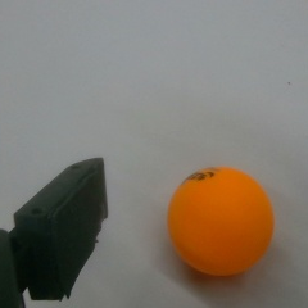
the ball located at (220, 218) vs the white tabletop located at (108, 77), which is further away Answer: The white tabletop
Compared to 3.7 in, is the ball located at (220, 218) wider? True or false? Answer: False
